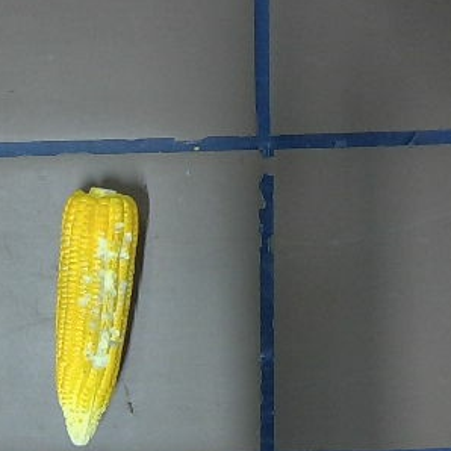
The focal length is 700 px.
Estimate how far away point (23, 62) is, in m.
0.480
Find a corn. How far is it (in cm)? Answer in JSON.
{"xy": [100, 220], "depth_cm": 45.8}
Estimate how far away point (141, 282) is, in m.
0.511
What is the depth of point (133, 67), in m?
0.481
